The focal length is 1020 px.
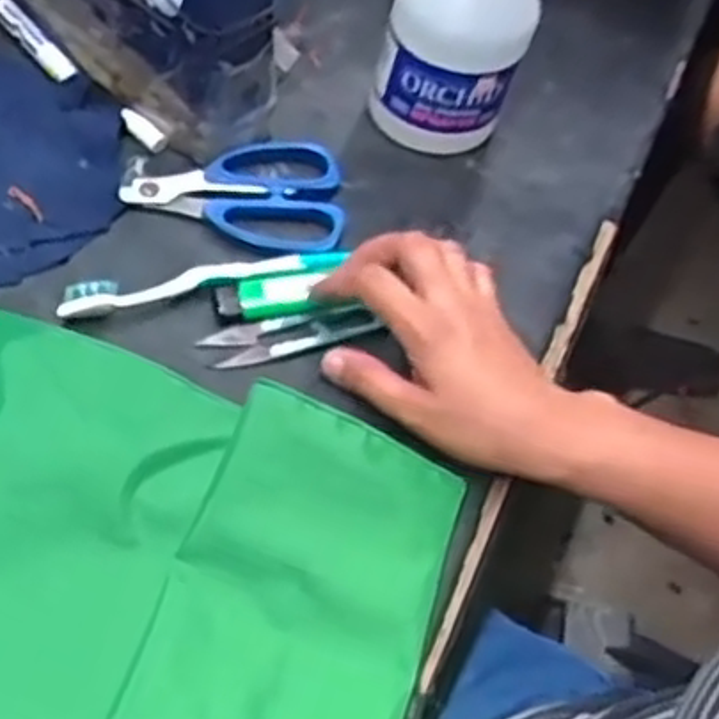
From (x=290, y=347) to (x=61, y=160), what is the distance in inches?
6.72

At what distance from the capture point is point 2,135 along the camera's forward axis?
22.08 inches

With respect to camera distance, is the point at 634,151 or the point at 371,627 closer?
the point at 371,627

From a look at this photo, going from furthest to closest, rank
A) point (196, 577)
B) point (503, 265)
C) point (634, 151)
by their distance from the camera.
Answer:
point (634, 151) → point (503, 265) → point (196, 577)

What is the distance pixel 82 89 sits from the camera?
1.913ft

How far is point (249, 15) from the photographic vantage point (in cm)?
54.2

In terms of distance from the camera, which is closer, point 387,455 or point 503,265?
point 387,455

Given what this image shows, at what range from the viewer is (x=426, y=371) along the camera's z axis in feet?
1.61

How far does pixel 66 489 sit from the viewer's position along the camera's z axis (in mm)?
454

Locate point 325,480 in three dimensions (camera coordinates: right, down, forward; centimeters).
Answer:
(-1.6, 5.4, 46.1)

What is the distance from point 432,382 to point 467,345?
0.02 m

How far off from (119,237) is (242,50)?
12.1 centimetres

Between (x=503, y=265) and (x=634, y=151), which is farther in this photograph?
(x=634, y=151)

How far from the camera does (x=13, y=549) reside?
436 mm

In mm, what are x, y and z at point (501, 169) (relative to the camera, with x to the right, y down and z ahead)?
(83, -116, 644)

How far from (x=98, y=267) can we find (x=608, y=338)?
117.9cm

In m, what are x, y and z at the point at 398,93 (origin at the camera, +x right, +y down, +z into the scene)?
(0.020, -0.156, 0.608)

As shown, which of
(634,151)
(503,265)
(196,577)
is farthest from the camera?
(634,151)

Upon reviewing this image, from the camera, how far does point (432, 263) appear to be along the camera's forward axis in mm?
516

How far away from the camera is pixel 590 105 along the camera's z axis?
0.68m

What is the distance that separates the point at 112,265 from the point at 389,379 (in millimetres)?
165

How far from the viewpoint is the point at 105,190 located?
555 mm

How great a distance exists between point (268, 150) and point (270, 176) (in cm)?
2.1
